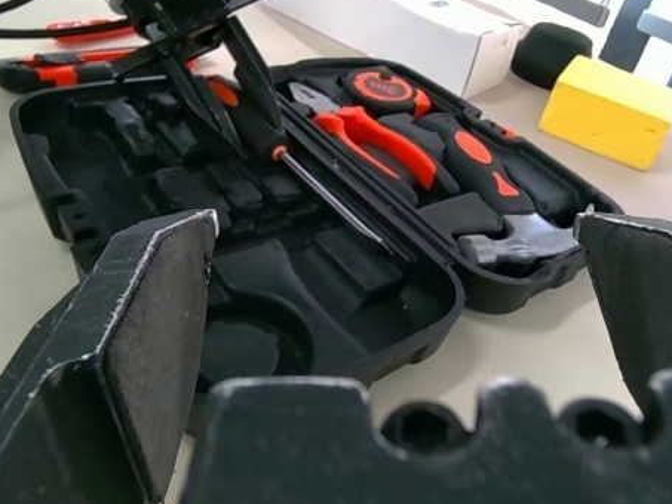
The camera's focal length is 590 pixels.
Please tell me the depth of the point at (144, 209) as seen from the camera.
11.2in
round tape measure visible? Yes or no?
yes
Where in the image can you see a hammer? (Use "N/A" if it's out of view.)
(531, 239)
